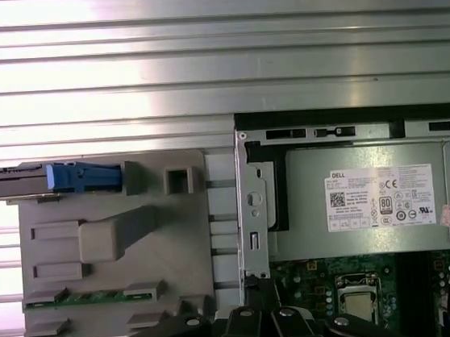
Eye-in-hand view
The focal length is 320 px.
**Question:** Suppose someone pokes the blue bracket seen at (x=78, y=177) so it slides left in the picture; does it go away from the centre or toward the centre of the frame?
[A] away from the centre
[B] toward the centre
**Answer:** A

**Question:** In photo terms, if a rope tied to the green circuit strip seen at (x=107, y=296) is pulled rightwards, does the green circuit strip seen at (x=107, y=296) move away from the centre or toward the centre?
[A] away from the centre
[B] toward the centre
**Answer:** B

**Question:** If the two objects switched spots, which would shift right in the camera's view, the white sticker seen at (x=387, y=197) or the blue bracket seen at (x=78, y=177)?
[A] the white sticker
[B] the blue bracket
**Answer:** B

**Question:** A curtain drawn across the picture starting from the right side would cover which first, the white sticker seen at (x=387, y=197) or the green circuit strip seen at (x=107, y=296)?
[A] the green circuit strip
[B] the white sticker
**Answer:** B

**Question:** Would the green circuit strip seen at (x=107, y=296) need a longer hook than the white sticker seen at (x=387, y=197) to pull it in to the camera?
[A] yes
[B] no
**Answer:** A

**Question:** If a photographer sorted just the green circuit strip seen at (x=107, y=296) and the white sticker seen at (x=387, y=197) into near and far layers, would the green circuit strip seen at (x=107, y=296) go in the foreground or the background?
[A] the background
[B] the foreground
**Answer:** A

